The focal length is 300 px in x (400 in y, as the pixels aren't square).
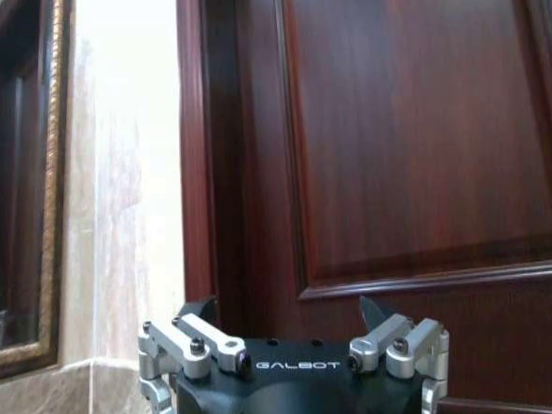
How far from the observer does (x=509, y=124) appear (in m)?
0.454

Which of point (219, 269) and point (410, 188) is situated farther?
point (219, 269)

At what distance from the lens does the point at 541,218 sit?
0.426 metres

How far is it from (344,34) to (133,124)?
1.871ft

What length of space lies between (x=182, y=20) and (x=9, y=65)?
5.099 feet

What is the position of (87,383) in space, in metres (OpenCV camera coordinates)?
(-0.488, 0.342, 0.779)

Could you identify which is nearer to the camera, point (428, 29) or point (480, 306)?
point (480, 306)

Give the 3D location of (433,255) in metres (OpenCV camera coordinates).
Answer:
(0.254, 0.059, 0.494)

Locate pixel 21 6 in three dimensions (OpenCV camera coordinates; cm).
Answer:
(-116.1, -68.5, 137.4)

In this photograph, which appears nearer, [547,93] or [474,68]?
[547,93]

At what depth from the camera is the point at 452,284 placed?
47.6cm

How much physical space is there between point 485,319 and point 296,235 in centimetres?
33.0

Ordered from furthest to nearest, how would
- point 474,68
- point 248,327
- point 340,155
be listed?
point 248,327 → point 340,155 → point 474,68

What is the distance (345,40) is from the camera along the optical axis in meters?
0.608

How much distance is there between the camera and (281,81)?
68.5 centimetres

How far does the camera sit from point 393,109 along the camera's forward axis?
0.546 metres

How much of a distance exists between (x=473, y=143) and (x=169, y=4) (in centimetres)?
73.4

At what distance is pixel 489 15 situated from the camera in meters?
0.479

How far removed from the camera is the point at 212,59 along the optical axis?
682 mm

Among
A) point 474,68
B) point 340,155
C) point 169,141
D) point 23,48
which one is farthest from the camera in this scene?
point 23,48

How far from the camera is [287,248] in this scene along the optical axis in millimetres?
638

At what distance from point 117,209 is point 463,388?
0.825 m

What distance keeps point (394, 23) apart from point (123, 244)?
2.407 feet
